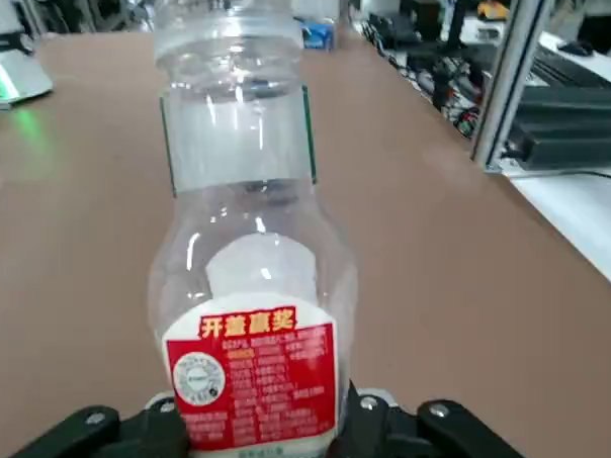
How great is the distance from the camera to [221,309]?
0.295 feet

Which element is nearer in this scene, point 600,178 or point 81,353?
point 81,353

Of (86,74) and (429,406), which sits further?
(86,74)

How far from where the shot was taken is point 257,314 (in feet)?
0.295

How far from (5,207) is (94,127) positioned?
0.289m

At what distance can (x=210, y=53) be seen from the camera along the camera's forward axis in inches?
3.75

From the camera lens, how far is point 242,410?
0.090 meters

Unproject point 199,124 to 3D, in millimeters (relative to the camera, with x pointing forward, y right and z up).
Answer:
(95, -26, 25)

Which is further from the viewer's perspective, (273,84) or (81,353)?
(81,353)

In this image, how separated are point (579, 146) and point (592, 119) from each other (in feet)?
0.332

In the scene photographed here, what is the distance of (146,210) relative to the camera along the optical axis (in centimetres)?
60.5

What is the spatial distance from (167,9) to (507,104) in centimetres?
63.7

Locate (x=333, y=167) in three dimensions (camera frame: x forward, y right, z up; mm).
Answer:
(705, 50, 111)

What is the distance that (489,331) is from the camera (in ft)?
1.427

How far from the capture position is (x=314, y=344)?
0.300ft

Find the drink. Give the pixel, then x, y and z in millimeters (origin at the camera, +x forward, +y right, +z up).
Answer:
[244,238], at (97, -15, -2)

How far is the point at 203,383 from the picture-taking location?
0.089 meters

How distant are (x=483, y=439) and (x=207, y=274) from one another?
0.073 metres
